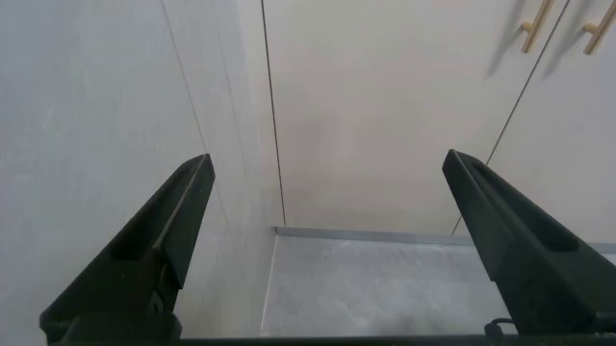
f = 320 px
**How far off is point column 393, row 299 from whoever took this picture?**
28.5 in

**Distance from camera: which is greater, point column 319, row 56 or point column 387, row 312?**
point column 387, row 312

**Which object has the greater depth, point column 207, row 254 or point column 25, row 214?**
point column 207, row 254

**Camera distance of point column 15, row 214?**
5.5 in

